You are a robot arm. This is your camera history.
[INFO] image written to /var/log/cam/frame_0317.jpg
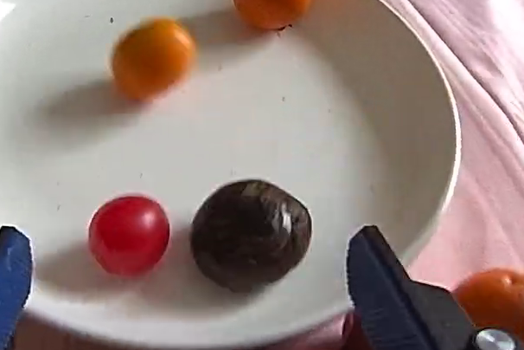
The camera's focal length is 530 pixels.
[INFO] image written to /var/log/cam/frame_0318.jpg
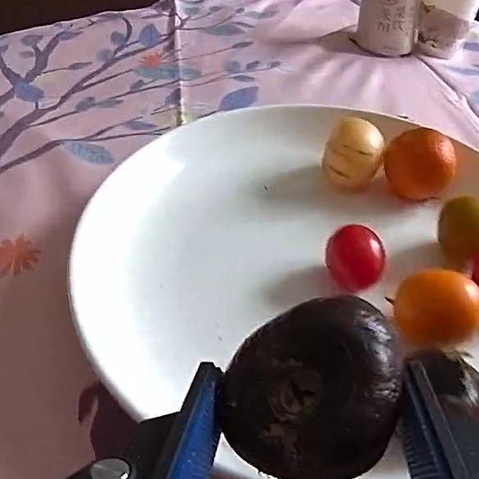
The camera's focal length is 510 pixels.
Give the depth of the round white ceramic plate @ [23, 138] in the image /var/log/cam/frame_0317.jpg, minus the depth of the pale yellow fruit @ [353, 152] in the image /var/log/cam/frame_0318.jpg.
-4.5 centimetres
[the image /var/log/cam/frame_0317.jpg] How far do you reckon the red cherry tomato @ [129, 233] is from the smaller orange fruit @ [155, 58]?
9.0 centimetres
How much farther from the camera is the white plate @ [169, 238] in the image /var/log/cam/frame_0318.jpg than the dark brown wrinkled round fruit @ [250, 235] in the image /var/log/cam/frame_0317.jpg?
7.7 centimetres
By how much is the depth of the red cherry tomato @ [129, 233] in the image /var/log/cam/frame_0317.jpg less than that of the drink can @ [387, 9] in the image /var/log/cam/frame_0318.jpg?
29.5 centimetres
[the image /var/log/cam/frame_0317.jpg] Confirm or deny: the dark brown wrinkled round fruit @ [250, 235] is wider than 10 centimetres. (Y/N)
N
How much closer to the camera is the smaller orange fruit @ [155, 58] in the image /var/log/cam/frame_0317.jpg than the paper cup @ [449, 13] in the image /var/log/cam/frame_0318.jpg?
24.2 centimetres
